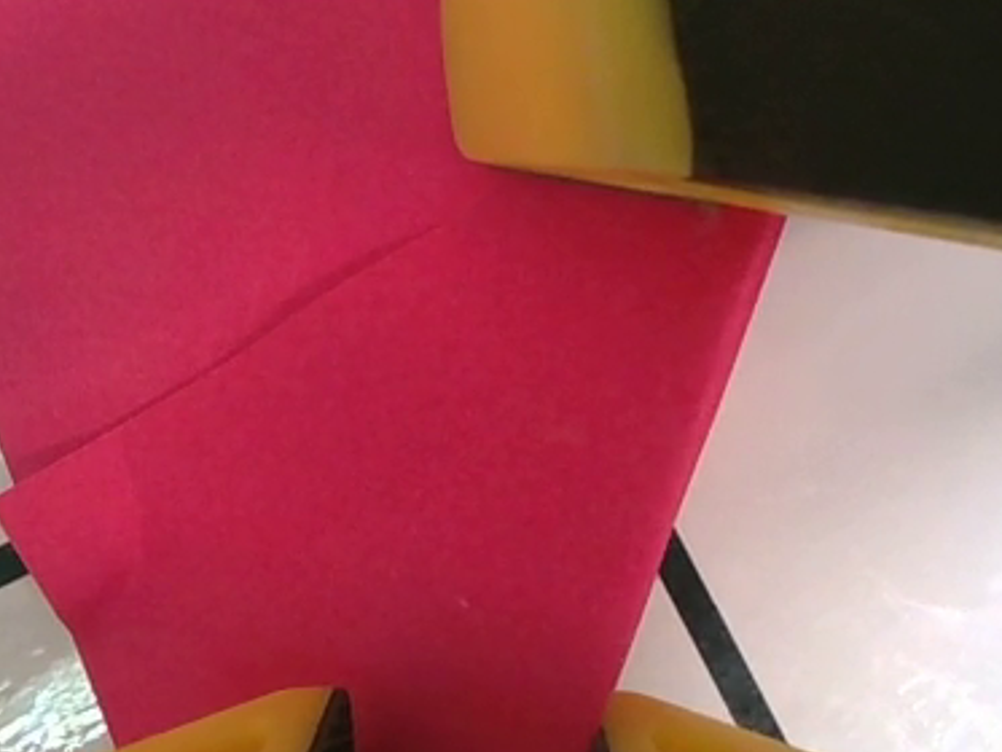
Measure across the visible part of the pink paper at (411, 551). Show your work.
True span ≈ 5.8 cm
Edges: (94, 441), (632, 629)
Apparent span = √((632 - 94)² + (629 - 441)²) = 570 px
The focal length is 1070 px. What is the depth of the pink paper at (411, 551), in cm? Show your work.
Depth = focal length · true span / apparent span = 1070 · 5.8 / 570 = 10.9 cm
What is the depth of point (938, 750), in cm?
11.3
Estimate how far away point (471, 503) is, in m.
0.106
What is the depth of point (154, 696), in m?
0.107
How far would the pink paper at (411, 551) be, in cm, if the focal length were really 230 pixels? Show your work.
Depth = focal length · true span / apparent span = 230 · 5.8 / 570 = 2.3 cm
